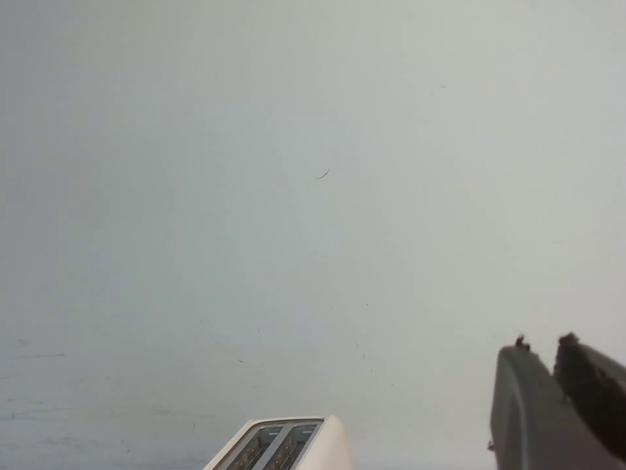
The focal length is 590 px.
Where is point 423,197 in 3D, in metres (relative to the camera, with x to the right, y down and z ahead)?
(0.141, -0.048, 0.758)

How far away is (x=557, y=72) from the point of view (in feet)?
2.29

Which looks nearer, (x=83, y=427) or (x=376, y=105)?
(x=376, y=105)

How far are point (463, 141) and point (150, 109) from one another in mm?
418

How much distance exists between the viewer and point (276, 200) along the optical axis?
80.3 centimetres

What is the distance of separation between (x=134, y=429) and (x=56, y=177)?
0.42 m

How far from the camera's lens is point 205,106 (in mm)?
795

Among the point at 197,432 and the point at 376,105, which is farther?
the point at 197,432

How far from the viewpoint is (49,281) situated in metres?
0.91

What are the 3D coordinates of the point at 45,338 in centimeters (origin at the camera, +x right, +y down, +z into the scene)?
(-42.7, 16.5, 94.3)

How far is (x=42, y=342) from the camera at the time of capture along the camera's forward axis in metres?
0.95

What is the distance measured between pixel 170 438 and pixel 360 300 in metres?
0.40

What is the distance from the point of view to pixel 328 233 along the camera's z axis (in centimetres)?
79.7

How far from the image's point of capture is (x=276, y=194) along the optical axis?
80.1 centimetres

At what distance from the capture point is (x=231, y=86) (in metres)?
0.78

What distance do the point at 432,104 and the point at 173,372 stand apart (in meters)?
0.55

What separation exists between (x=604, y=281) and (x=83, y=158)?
2.355 ft

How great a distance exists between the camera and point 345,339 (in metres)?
0.83

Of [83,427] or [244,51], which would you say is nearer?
[244,51]

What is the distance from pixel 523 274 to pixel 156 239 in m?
0.51

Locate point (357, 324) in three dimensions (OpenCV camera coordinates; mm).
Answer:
(61, 125, 822)
